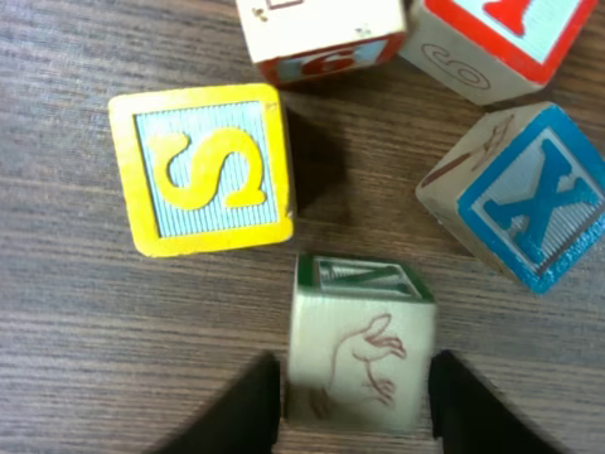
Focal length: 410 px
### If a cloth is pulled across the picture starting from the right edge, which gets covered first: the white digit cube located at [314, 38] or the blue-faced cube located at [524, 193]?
The blue-faced cube.

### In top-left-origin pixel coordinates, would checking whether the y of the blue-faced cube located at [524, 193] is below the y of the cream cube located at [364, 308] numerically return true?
Yes.

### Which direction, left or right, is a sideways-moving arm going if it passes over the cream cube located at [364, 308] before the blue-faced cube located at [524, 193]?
Right.

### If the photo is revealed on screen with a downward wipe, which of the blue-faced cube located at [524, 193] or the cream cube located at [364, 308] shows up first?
The blue-faced cube.

